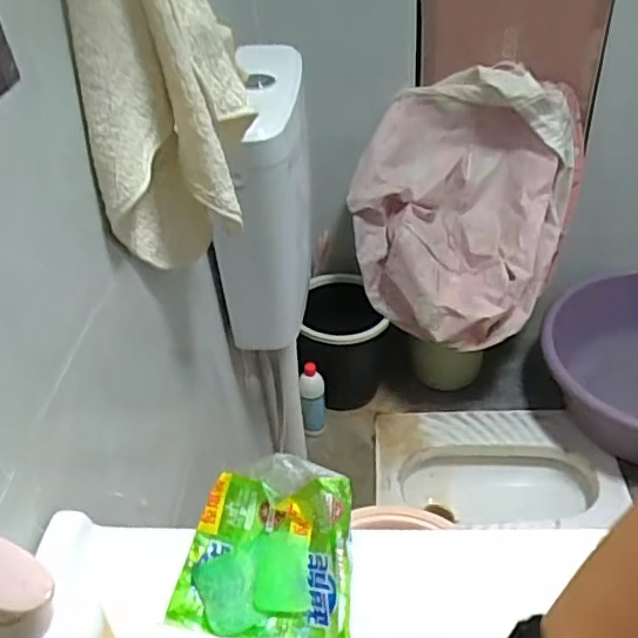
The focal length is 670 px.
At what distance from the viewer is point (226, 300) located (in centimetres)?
102.8

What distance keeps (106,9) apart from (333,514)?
0.441 metres

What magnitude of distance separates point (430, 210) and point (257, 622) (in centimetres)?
119.1

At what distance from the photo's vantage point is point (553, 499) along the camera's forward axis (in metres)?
1.557

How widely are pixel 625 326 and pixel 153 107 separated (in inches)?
55.73

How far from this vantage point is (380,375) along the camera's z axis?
164.7 centimetres

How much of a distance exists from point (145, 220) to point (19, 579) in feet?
1.473

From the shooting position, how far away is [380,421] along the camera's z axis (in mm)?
1670

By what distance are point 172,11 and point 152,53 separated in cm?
3.9

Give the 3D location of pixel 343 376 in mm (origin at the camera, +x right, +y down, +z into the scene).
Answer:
(60, 139, 1602)

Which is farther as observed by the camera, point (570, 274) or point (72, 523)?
point (570, 274)

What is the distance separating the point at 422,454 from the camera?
156.0 centimetres

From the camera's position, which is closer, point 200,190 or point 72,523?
point 72,523

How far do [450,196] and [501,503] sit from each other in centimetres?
73.6

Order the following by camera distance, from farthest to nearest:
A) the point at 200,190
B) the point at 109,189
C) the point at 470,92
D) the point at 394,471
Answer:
the point at 394,471
the point at 470,92
the point at 200,190
the point at 109,189

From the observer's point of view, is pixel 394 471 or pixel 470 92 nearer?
pixel 470 92

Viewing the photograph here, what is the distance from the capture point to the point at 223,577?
447mm

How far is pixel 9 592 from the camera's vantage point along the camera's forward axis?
0.277m

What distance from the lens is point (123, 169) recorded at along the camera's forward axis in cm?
57.7

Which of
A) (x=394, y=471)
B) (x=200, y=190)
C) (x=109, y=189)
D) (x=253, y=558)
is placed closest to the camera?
(x=253, y=558)

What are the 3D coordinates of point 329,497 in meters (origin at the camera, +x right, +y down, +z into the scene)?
(0.007, 0.120, 0.446)

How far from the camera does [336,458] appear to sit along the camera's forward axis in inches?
64.53

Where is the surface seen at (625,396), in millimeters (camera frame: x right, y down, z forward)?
(780, 197, 1669)
